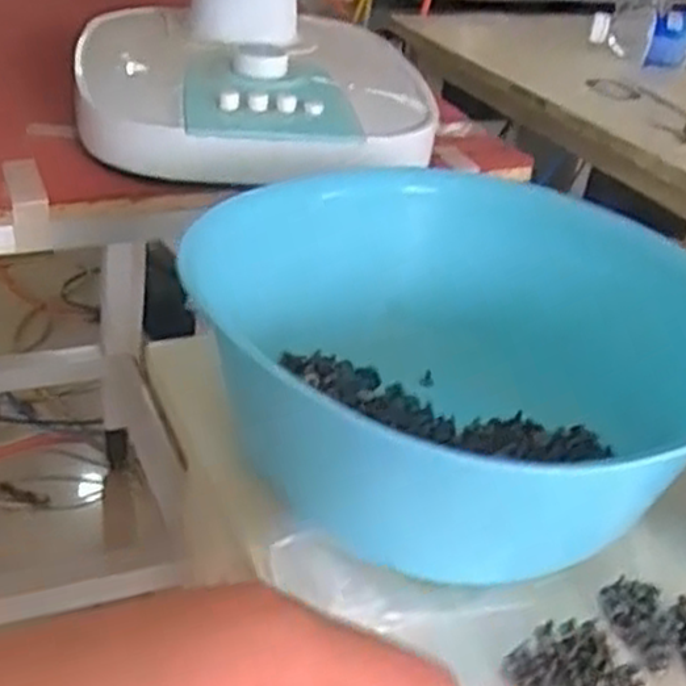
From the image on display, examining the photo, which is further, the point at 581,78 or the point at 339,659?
the point at 581,78

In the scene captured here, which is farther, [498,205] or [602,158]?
[602,158]

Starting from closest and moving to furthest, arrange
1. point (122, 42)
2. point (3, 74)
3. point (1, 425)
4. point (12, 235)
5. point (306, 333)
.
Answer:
point (306, 333) → point (12, 235) → point (122, 42) → point (3, 74) → point (1, 425)

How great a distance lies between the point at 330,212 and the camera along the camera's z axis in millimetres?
487

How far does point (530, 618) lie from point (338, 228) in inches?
8.38

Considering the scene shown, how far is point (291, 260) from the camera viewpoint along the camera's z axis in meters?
0.481

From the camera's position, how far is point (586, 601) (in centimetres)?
38.0

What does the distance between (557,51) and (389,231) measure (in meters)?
0.705

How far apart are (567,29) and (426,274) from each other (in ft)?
2.450

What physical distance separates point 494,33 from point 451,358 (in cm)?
78.2

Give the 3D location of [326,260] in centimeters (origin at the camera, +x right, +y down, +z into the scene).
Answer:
(-0.8, -4.2, 49.0)

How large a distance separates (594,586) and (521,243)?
0.180m

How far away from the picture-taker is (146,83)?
0.745m

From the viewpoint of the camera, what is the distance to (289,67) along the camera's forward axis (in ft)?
2.109

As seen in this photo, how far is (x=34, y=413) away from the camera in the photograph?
1.623 m

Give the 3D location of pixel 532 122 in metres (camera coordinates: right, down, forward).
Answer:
(0.181, -0.211, 0.940)

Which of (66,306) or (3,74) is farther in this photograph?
(66,306)

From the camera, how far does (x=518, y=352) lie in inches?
19.40

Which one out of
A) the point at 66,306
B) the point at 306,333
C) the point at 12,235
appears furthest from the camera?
the point at 66,306

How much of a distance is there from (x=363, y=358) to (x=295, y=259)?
6.2cm

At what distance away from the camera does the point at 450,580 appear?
1.221ft

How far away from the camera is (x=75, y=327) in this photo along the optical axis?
186.8 centimetres

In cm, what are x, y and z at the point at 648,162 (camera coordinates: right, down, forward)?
(26.4, -15.7, 85.8)
